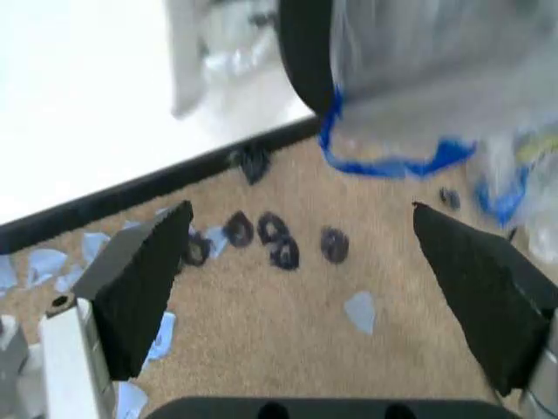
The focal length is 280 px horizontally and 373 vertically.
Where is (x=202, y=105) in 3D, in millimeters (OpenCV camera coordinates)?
(-126, -135, 483)

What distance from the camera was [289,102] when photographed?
0.581 metres

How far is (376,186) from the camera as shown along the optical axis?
691mm

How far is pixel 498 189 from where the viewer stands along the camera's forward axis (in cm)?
67.5

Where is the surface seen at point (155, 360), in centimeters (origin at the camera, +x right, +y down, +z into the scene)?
(-18.9, 17.3, 44.3)

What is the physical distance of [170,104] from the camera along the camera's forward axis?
0.446 meters

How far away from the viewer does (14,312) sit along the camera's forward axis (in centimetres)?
44.5

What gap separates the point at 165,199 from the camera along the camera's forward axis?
1.836 ft

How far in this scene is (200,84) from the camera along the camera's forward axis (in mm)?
405

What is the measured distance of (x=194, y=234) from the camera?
21.23 inches

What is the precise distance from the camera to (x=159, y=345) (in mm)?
451
